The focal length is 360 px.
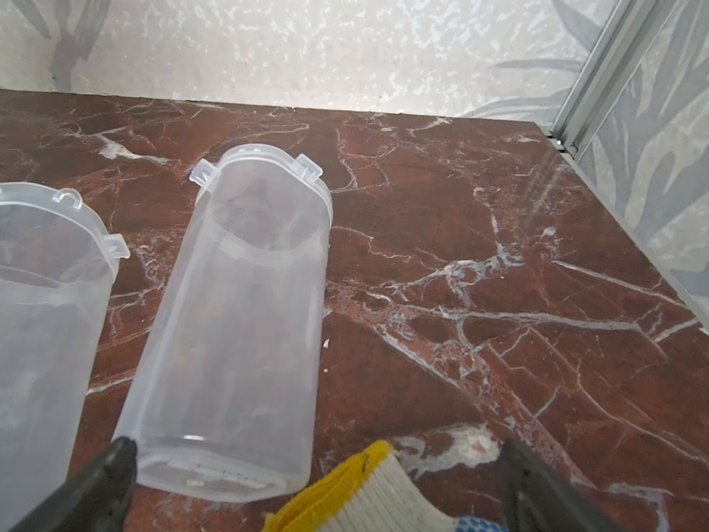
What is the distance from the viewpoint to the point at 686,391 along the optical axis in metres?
0.23

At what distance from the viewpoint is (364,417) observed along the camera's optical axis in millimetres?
189

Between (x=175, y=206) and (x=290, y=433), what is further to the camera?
(x=175, y=206)

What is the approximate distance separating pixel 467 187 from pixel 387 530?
0.864ft

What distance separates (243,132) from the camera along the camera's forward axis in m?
0.35

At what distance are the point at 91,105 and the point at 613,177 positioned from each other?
57.7 cm

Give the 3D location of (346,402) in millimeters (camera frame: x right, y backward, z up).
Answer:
(-5, -193, -66)

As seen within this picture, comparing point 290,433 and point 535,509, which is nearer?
point 535,509

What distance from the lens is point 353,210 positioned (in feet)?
0.96

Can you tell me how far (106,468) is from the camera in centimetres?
7.8

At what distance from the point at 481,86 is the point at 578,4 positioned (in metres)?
0.11

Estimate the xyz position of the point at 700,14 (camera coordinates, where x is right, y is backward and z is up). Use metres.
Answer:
(0.305, -0.351, 0.210)

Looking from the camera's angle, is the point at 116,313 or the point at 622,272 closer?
the point at 116,313

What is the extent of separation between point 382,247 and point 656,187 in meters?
0.30

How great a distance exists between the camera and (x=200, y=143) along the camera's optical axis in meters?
0.33

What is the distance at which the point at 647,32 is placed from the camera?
1.284 ft

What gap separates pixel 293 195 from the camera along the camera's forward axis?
17.9cm
